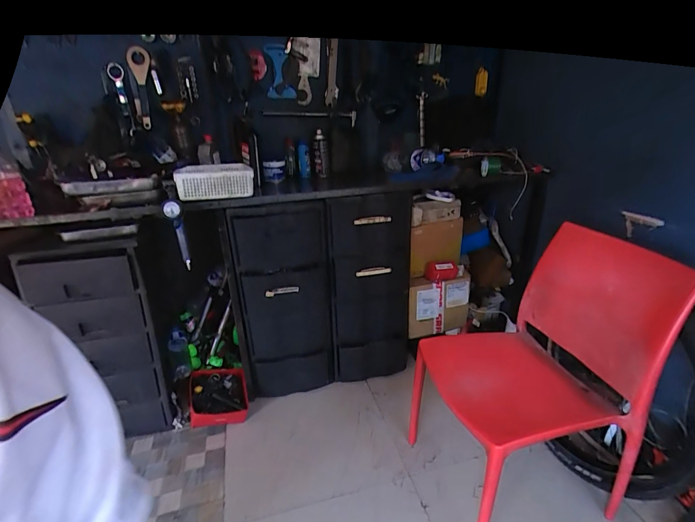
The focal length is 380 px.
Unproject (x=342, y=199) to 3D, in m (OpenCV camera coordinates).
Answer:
(-0.017, -0.212, 1.303)

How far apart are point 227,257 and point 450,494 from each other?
3.447 ft

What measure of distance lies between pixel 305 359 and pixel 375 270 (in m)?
0.45

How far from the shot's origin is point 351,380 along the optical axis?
159.8cm

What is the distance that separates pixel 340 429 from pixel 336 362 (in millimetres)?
266

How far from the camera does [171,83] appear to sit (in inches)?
54.15

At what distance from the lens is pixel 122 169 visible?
46.72 inches

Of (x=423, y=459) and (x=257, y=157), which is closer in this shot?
(x=423, y=459)

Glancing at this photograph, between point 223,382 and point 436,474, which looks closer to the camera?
point 436,474

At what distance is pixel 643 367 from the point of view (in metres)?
0.87

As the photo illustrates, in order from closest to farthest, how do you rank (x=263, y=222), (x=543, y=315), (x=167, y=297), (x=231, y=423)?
(x=543, y=315) → (x=263, y=222) → (x=231, y=423) → (x=167, y=297)

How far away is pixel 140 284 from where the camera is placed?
1246 millimetres

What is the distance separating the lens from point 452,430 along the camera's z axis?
131.9cm

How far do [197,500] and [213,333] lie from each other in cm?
63.3

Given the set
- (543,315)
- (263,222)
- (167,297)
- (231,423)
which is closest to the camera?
(543,315)

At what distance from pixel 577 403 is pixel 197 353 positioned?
1379mm

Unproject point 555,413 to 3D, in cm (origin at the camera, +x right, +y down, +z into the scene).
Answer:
(49.0, 35.8, 88.3)

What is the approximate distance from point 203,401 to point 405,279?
2.937ft

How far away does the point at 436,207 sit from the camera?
1400 millimetres

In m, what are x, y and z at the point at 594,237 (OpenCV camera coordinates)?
(0.671, -0.065, 1.021)

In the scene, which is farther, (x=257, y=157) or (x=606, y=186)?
(x=257, y=157)

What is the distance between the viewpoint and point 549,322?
1138 millimetres

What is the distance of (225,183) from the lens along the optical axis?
47.19 inches
